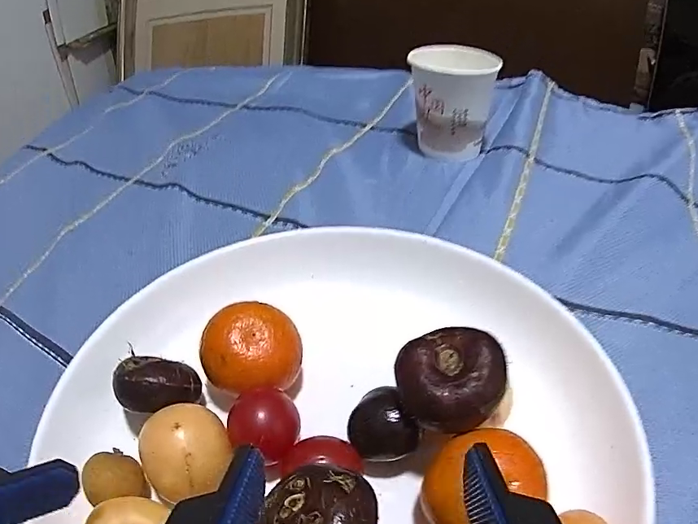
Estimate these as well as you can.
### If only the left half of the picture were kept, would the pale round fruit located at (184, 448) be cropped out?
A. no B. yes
A

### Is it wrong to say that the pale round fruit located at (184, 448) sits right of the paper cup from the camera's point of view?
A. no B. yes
B

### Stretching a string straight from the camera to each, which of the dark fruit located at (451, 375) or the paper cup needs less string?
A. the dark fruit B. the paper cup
A

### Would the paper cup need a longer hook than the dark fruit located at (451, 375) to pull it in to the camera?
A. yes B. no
A

